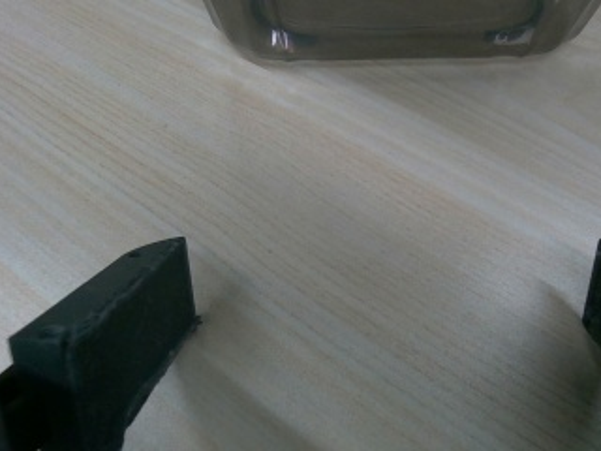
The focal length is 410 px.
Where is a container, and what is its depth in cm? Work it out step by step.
Position in the image: (277, 29)
Opposite edges: (222, 30), (581, 30)
Apparent size = 581 - 222 = 359 px
True size: about 12.8 cm
Depth = focal length * true size / apparent size = 410 * 12.8 / 359 = 14.6 cm
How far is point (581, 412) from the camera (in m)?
0.09
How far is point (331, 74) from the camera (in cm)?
13.5
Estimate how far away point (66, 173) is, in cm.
11.8
